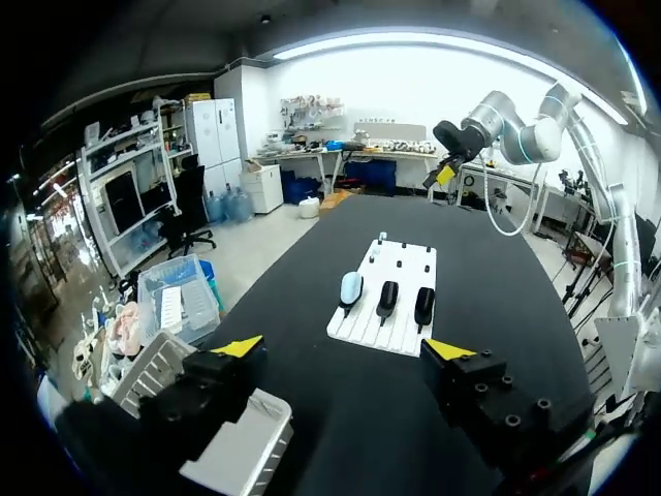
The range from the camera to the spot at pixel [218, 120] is 2.34 meters.
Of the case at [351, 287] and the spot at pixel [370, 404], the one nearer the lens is the spot at pixel [370, 404].
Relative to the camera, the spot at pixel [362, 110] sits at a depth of 2.63 meters.
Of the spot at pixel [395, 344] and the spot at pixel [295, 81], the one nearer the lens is the spot at pixel [395, 344].
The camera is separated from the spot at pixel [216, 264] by 1.89 meters.
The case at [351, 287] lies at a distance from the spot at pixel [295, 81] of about 3.87 meters.
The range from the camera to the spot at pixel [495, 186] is 2.50 meters.
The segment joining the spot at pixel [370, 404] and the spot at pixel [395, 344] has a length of 0.10 meters.
